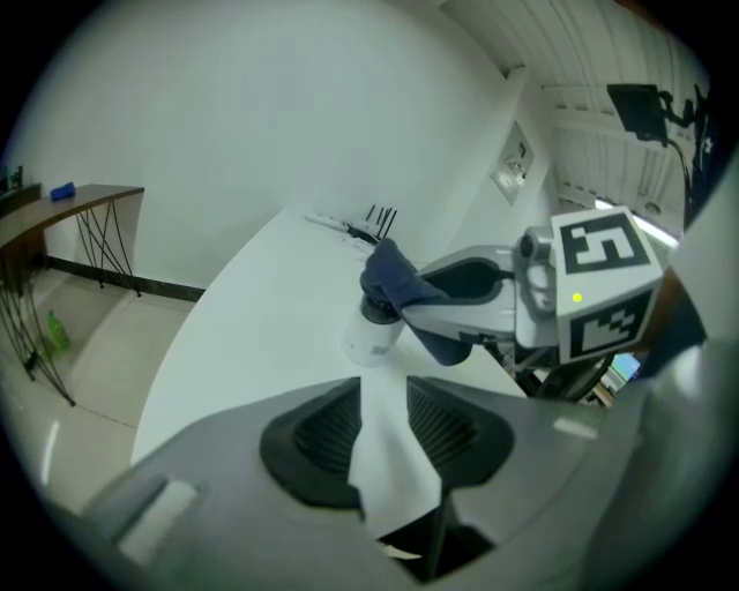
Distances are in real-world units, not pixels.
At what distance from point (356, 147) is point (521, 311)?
3.740ft

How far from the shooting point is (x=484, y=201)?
3.516 feet

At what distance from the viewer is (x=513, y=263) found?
127 millimetres

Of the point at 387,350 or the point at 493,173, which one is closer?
the point at 387,350

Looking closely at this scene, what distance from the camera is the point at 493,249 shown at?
0.147m

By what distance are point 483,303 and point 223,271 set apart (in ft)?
1.227

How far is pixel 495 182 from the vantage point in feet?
3.309

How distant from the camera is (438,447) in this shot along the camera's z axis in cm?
6.8

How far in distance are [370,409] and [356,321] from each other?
10.3 centimetres

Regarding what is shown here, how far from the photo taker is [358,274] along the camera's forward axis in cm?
49.1

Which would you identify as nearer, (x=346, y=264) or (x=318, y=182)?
(x=346, y=264)

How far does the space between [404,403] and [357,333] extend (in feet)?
0.348

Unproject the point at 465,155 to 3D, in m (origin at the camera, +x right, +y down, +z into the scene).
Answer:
(0.685, -1.056, 1.031)

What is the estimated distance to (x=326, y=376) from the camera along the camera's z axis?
0.600 feet

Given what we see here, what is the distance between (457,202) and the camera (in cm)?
113.2

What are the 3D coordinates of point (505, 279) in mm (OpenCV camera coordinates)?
(105, -11, 122)

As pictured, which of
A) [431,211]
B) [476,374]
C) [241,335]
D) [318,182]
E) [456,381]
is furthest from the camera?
[431,211]

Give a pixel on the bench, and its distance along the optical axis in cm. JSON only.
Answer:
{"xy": [267, 301], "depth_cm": 24.2}
